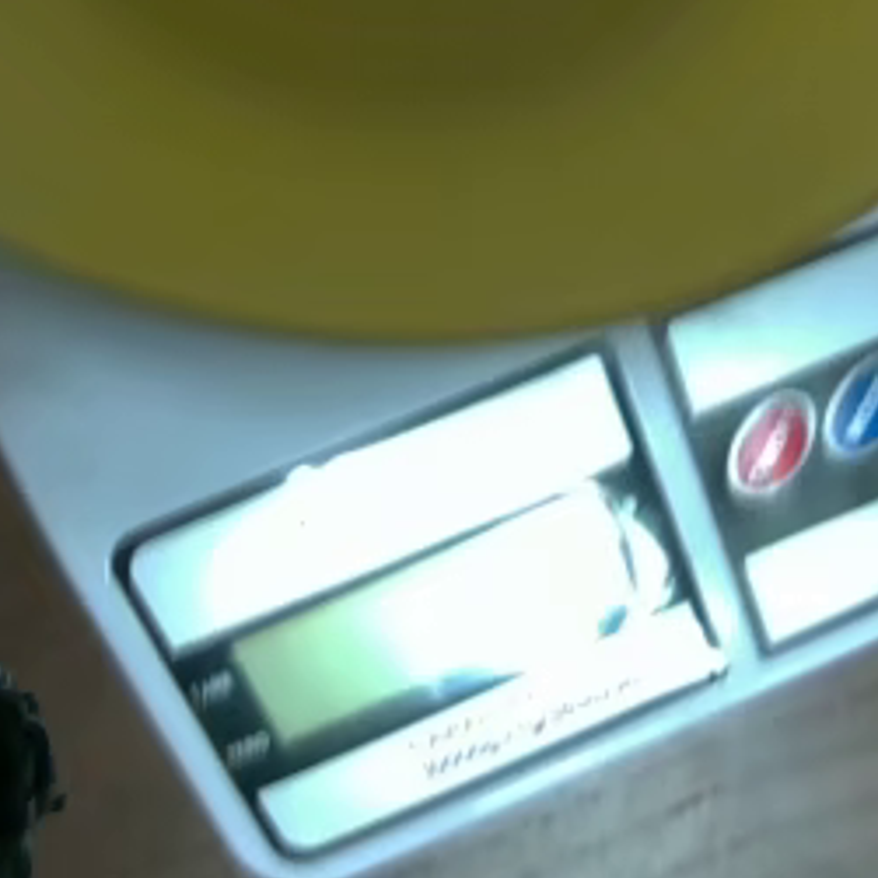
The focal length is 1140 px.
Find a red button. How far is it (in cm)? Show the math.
Pixel: (771, 445)
Endpoints: (771, 397), (771, 491)
Span in pixels = 491 − 397 = 94 px
Real span ≈ 1.4 cm
Depth = focal length × real span ÷ span in pixels = 1140 × 1.4 ÷ 94 = 17.0 cm
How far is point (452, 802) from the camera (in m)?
0.16
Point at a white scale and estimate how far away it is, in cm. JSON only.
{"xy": [445, 564], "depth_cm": 14.9}
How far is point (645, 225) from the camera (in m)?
0.09
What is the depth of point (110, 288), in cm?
7.4
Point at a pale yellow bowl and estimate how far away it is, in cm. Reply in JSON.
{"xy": [404, 22], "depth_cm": 11.6}
